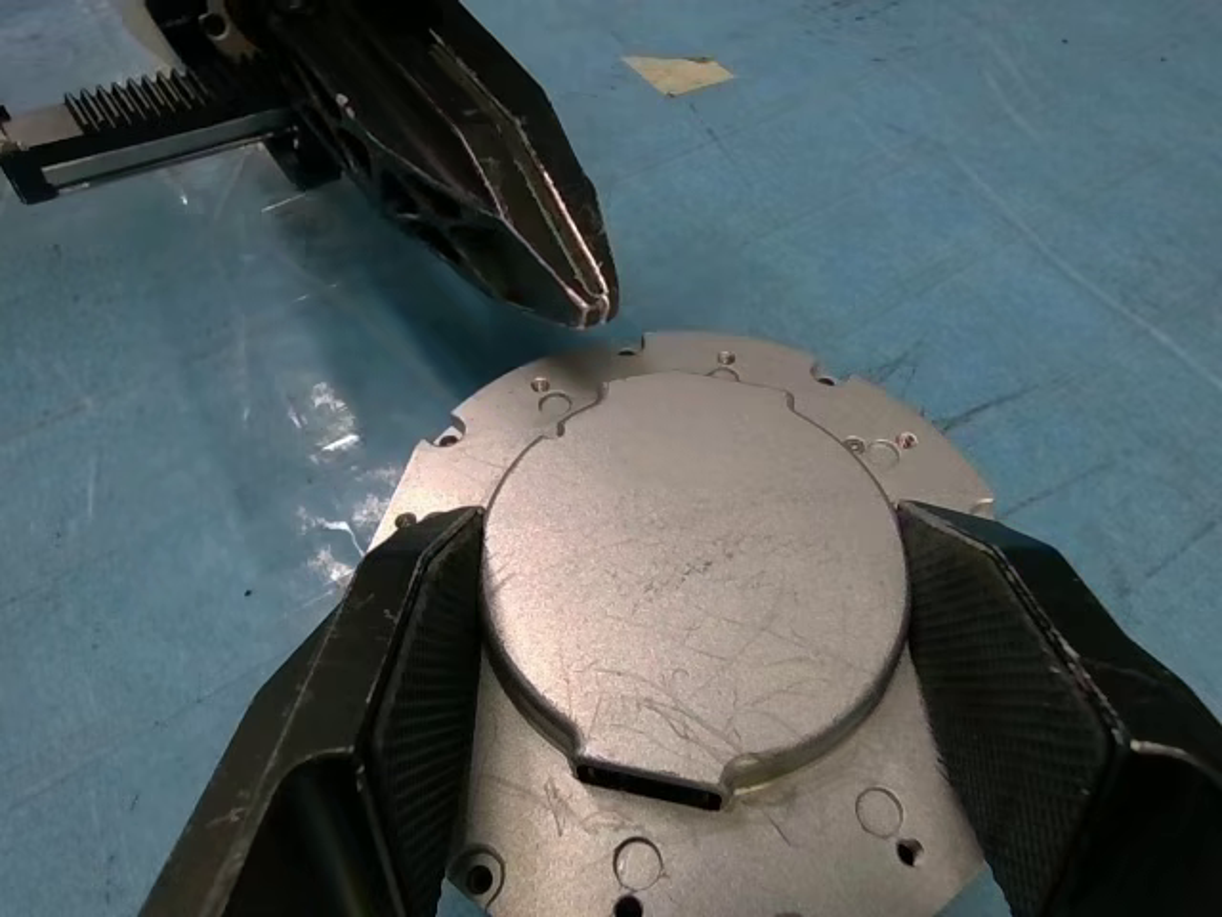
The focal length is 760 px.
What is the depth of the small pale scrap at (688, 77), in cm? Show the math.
Physical size ≈ 2.7 cm
Opposite edges: (642, 76), (729, 78)
Size in pixels = √((729 - 642)² + (78 - 76)²) = 87 px
Depth = focal length × physical size / size in pixels = 760 × 2.7 / 87 = 23.6 cm
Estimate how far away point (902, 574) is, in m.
0.092
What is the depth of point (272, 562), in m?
0.145
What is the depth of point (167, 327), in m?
0.182
